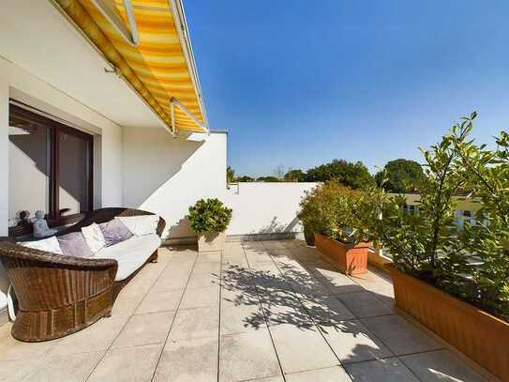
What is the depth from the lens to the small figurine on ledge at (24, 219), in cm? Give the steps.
Opposite edges: (23, 210), (23, 226)
Physical size parallel to the image plane ≈ 27.6 cm
Size in pixels = 226 - 210 = 16 px
Focal length ≈ 210 px
Distance from the camera = focal length · physical size / size in pixels = 210 · 27.6 / 16 = 362.2 cm
